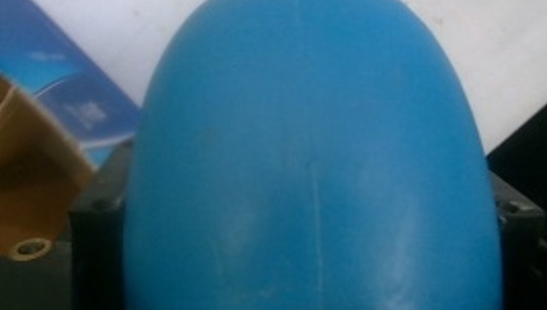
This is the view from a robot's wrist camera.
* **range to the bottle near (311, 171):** 6.7 cm
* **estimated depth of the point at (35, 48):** 28.6 cm
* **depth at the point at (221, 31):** 8.1 cm
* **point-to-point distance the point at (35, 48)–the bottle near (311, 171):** 28.4 cm
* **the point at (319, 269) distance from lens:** 6.2 cm
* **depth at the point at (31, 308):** 5.8 cm
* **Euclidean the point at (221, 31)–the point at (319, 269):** 4.6 cm
